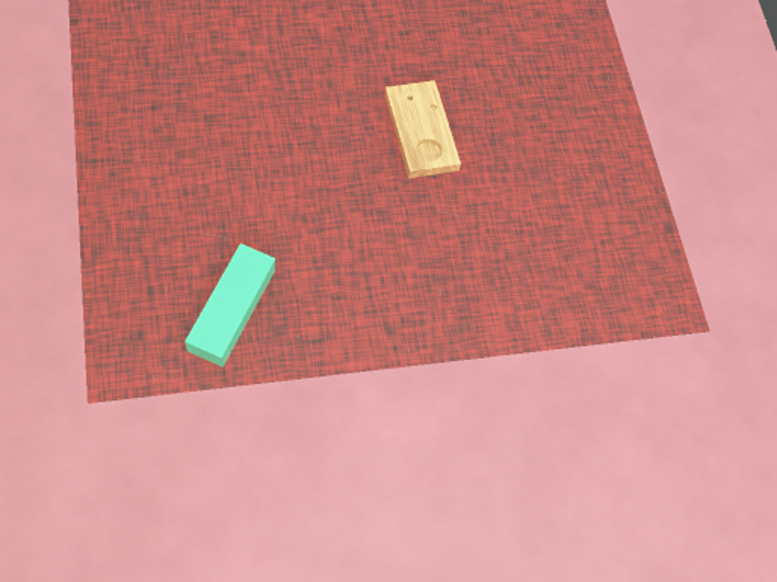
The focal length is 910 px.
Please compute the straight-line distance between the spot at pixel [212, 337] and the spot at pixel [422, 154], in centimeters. 24 cm
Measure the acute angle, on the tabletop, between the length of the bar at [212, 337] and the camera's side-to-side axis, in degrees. 67 deg
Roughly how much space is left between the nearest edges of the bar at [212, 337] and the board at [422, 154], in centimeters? 14 cm
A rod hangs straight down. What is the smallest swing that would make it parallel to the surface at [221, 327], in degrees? 90 deg
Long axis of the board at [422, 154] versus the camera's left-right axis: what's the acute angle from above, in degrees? 76 deg
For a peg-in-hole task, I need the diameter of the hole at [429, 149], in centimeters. 2 cm
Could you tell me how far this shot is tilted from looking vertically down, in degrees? 26 deg
